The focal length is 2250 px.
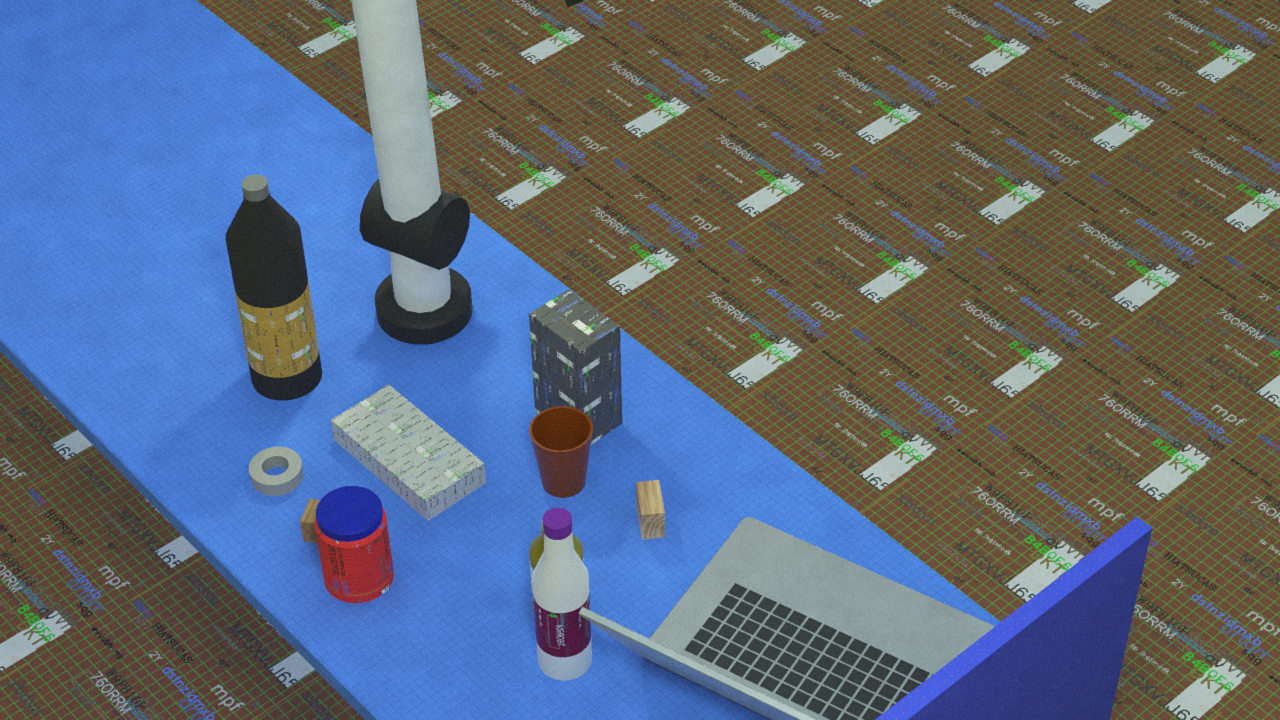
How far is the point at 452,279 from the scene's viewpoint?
9.442ft

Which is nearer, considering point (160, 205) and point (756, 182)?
point (160, 205)

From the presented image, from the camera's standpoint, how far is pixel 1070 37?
4555 millimetres

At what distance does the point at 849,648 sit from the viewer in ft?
8.106

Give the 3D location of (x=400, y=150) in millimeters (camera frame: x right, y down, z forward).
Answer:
(-281, -246, 2646)

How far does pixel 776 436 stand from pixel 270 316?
1288mm

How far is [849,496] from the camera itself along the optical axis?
12.020 feet

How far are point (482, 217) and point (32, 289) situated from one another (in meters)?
1.355

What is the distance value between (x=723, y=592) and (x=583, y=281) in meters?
1.577

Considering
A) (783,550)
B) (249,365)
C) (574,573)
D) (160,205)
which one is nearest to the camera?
(574,573)

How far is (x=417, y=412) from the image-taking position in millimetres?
2707

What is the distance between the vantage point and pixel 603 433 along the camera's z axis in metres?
2.720

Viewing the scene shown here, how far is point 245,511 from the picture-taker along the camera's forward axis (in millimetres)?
2643

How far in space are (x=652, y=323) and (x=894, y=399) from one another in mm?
453

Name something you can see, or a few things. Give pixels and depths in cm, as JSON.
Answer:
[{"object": "cup", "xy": [562, 449], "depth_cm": 267.1}]

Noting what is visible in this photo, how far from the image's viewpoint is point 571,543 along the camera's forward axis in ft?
7.673

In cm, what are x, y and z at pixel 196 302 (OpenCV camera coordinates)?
(-57.1, -7.4, 290.4)

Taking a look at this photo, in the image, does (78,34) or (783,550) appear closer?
(783,550)
